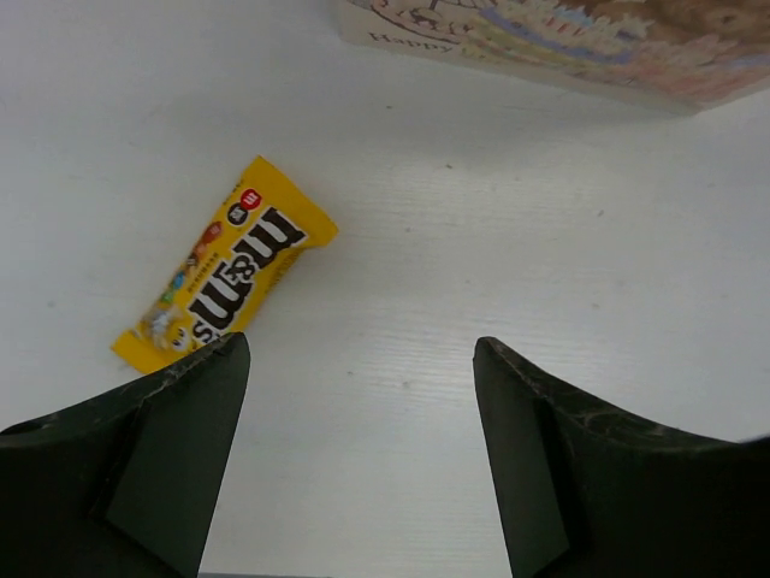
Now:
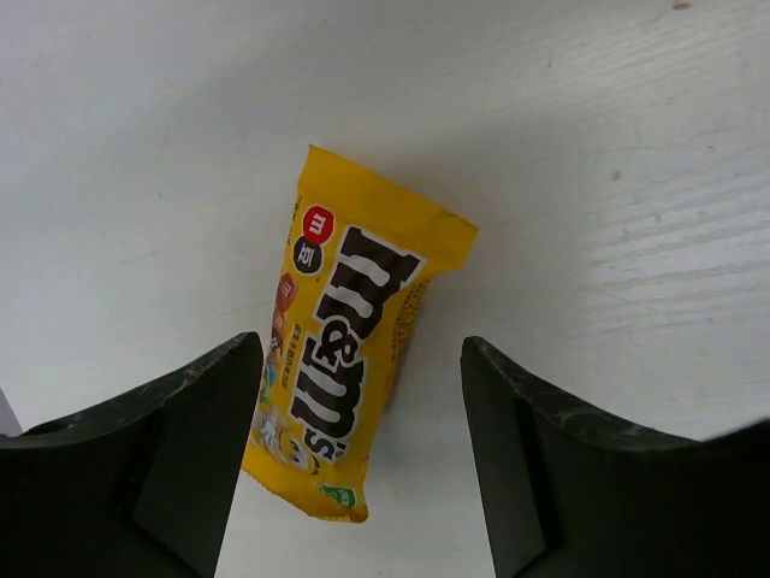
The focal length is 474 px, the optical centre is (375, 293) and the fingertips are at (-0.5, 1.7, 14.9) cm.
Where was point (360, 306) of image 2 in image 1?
[263, 250]
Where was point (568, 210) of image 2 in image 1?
[383, 239]
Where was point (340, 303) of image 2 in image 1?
[249, 246]
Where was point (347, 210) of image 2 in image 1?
[271, 197]
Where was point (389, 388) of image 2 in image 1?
[259, 305]
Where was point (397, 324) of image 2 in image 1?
[279, 267]
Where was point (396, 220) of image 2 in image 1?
[299, 212]
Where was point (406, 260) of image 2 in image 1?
[298, 233]
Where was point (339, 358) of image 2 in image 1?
[240, 277]
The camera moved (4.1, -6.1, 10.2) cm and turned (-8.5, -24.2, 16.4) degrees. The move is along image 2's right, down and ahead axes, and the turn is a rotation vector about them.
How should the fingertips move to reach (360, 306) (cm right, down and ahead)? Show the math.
Match in image 1: (263, 250)
Lens distortion: small
With the camera's turn undone = (263, 250) rotated by (8.5, 24.2, -16.4) degrees = (446, 184)
Shift in y = 184 - 306 = -122 px
Pixels from centre = 184 - 293 = -109 px
Depth = (focal length × move down - pixels from centre × move ahead) / shift = (474 × (-6.1) - (-109) × 10.2) / (-122) = (-2891.4 - (-1111.8)) / (-122) = -1779.6 / (-122) = 14.6 cm
Right of the camera = (x - centre x) × depth / focal length = (360 - 375) × 14.6 / 474 = -0.5 cm
Down from the camera = (y - centre y) × depth / focal length = (306 - 293) × 14.6 / 474 = 0.4 cm
Offset = (right, down, depth) - fingertips = (-0.5, 0.4, 14.6) - (-0.5, 1.7, 14.9) = (0.0, -1.3, -0.3) cm
Would closing now pinch that exact spot? maybe
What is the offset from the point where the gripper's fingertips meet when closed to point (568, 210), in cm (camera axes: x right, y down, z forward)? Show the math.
Match in image 1: (383, 239)
Lens distortion: small
With the camera's turn undone = (383, 239) rotated by (8.5, 24.2, -16.4) degrees = (569, 126)
Shift in y = 126 - 210 = -84 px
Pixels from centre = 126 - 293 = -167 px
Depth = (focal length × move down - pixels from centre × move ahead) / shift = (474 × (-6.1) - (-167) × 10.2) / (-84) = (-2891.4 - (-1703.4)) / (-84) = -1188 / (-84) = 14.1 cm
Right of the camera = (x - centre x) × depth / focal length = (568 - 375) × 14.1 / 474 = 5.7 cm
Down from the camera = (y - centre y) × depth / focal length = (210 - 293) × 14.1 / 474 = -2.5 cm
Offset = (right, down, depth) - fingertips = (5.7, -2.5, 14.1) - (-0.5, 1.7, 14.9) = (6.2, -4.2, -0.8) cm
Would closing now pinch that exact spot? no
